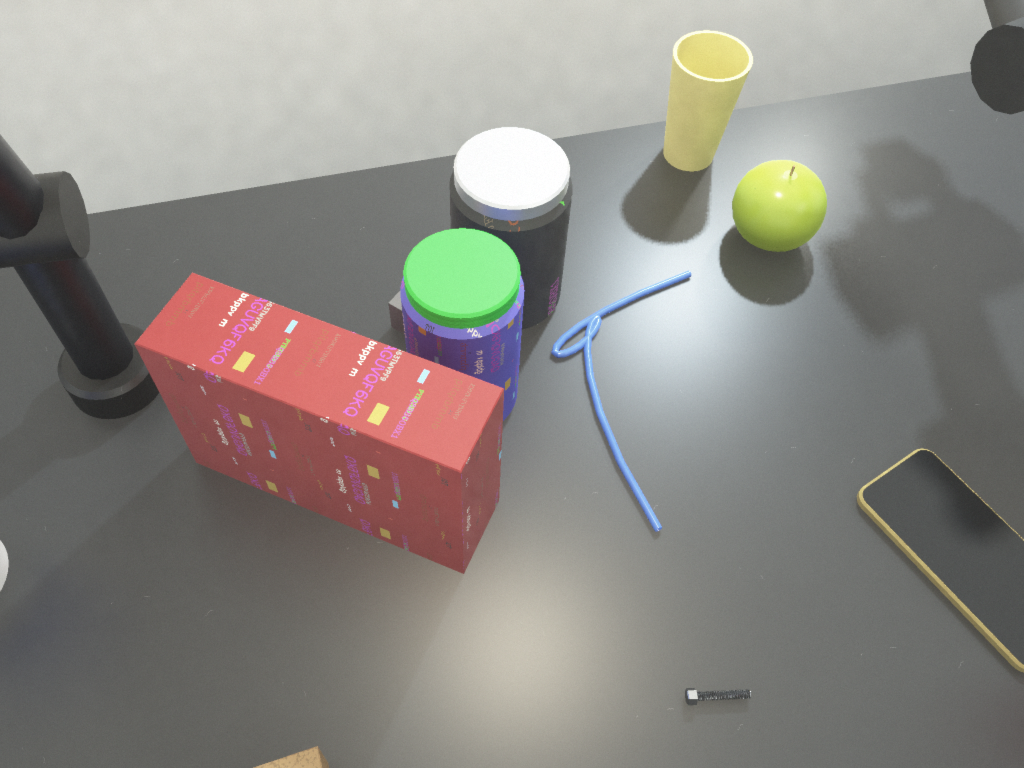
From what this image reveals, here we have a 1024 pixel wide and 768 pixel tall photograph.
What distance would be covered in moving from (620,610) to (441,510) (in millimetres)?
152

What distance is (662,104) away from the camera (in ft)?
4.271

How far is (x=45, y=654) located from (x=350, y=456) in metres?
0.246

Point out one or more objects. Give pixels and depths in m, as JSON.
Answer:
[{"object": "jar", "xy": [466, 307], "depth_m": 0.581}, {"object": "box", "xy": [330, 419], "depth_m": 0.531}]

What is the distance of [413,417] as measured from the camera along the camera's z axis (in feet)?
1.749

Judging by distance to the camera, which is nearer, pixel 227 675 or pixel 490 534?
pixel 227 675

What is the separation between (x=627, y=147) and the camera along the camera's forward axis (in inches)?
34.63

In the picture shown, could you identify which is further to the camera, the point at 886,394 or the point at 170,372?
the point at 886,394

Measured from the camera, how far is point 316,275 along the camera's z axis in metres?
0.781

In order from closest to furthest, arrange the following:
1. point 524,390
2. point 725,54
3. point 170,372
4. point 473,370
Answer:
point 170,372
point 473,370
point 524,390
point 725,54

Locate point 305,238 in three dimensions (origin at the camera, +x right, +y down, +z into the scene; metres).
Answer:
(-0.179, -0.126, 0.804)

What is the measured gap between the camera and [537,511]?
2.190 ft

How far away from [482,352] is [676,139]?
0.348m

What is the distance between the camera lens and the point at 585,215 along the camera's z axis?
2.721 feet

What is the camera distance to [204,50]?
3.443 feet

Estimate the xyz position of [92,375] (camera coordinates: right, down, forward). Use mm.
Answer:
(-303, -6, 671)

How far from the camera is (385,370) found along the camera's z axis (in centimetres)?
55.0

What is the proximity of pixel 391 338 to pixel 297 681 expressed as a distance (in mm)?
277
